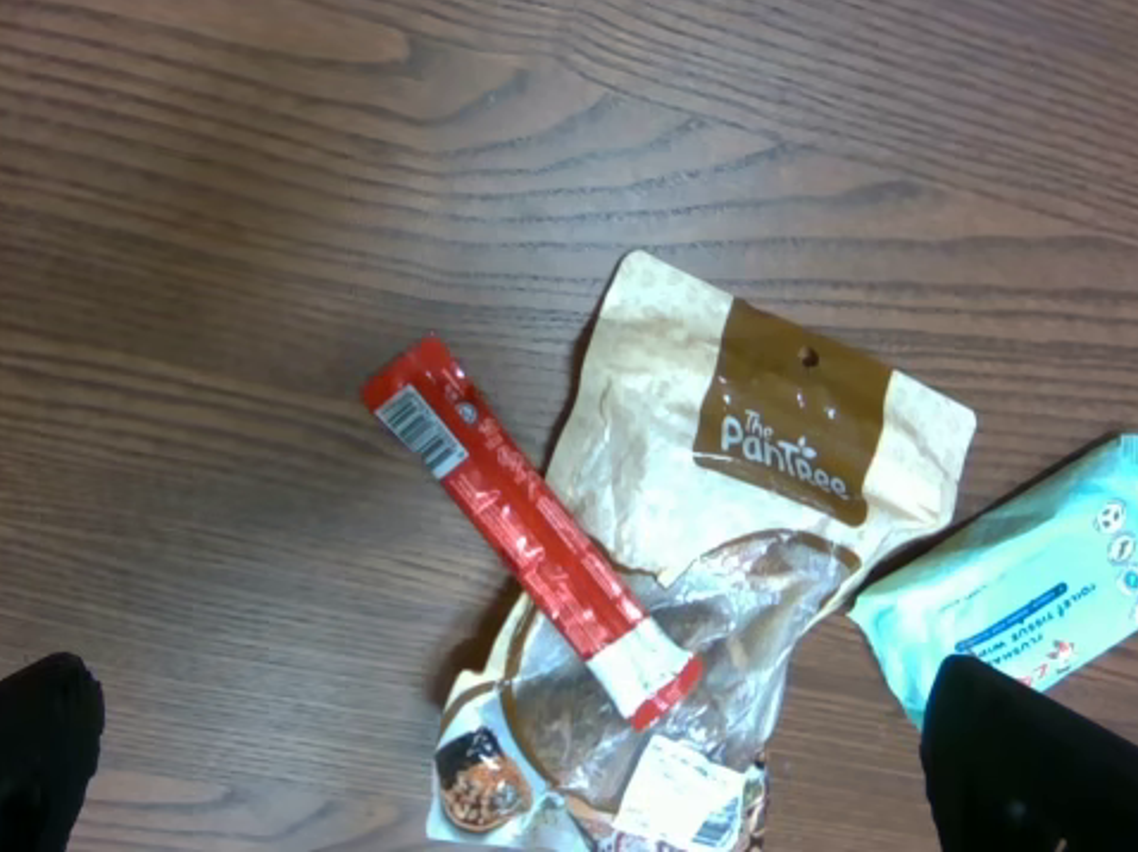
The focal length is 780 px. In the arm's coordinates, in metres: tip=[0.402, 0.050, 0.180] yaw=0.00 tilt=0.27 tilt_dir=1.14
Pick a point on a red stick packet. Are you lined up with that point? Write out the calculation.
Red stick packet: pixel (420, 396)
Going straight down, the gripper lands at: (440, 417)
Error right in the image ≈ -0.006 m
Error up in the image ≈ 0.008 m
Image right, in the arm's axes = (cos(yaw), sin(yaw)) = (cos(0.00), sin(0.00)) = (1.000, 0.000)
Image up, in the arm's axes = (-sin(yaw), cos(yaw)) = (0.000, 1.000)
Move = error right × image right + error up × image up = -0.006 × (1.000, 0.000) + 0.008 × (0.000, 1.000) = (-0.006, 0.008) m
Goal = tip + move = (0.402, 0.050) + (-0.006, 0.008) = (0.396, 0.058) m
Distance to move = √((-0.006)² + 0.008²) = 0.010 m
Lined up (within 0.02 m)? 0.010 < 0.02, so yes
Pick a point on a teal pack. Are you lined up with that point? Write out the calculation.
Teal pack: pixel (1065, 567)
Going straight down, the gripper lands at: (440, 417)
Error right in the image ≈ 0.240 m
Error up in the image ≈ -0.059 m
Image right, in the arm's axes = (cos(yaw), sin(yaw)) = (cos(0.00), sin(0.00)) = (1.000, 0.000)
Image up, in the arm's axes = (-sin(yaw), cos(yaw)) = (0.000, 1.000)
Move = error right × image right + error up × image up = 0.240 × (1.000, 0.000) + (-0.059) × (0.000, 1.000) = (0.240, -0.059) m
Goal = tip + move = (0.402, 0.050) + (0.240, -0.059) = (0.642, -0.009) m
Distance to move = √(0.240² + (-0.059)²) = 0.247 m
Lined up (within 0.02 m)? 0.247 ≥ 0.02, so no
